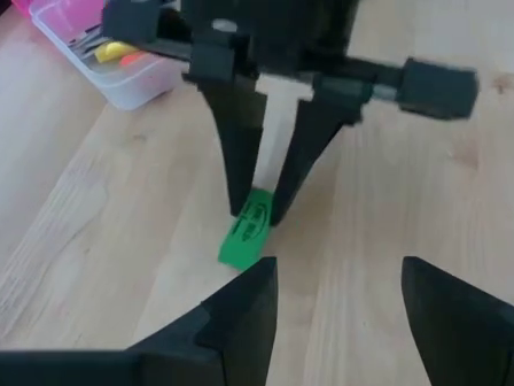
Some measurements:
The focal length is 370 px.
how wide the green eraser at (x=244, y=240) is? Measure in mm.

19 millimeters

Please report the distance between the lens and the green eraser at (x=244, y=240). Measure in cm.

20.4 centimeters

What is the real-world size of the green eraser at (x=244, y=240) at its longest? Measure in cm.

4.6 centimeters

